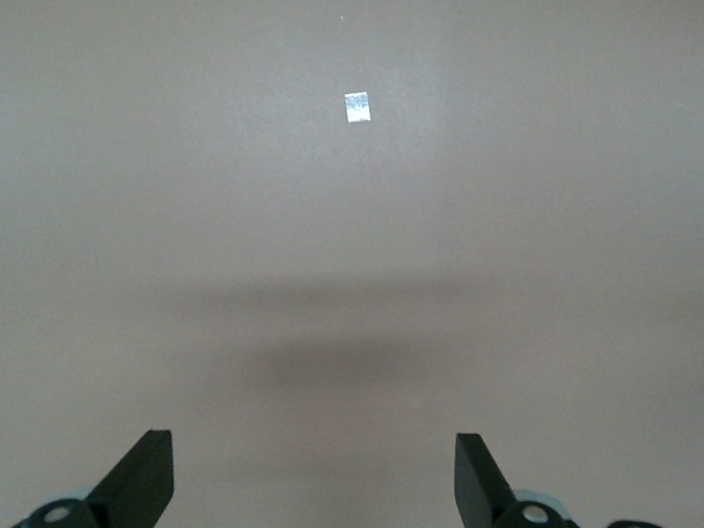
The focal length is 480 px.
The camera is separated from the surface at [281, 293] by 55cm.
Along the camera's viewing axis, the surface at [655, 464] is 60cm out.
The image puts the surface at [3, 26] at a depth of 49cm.
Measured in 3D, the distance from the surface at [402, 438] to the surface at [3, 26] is 63cm.
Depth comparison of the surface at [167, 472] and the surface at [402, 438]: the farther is the surface at [402, 438].
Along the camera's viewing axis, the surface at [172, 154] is 52cm out.
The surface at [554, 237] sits 54cm from the camera.
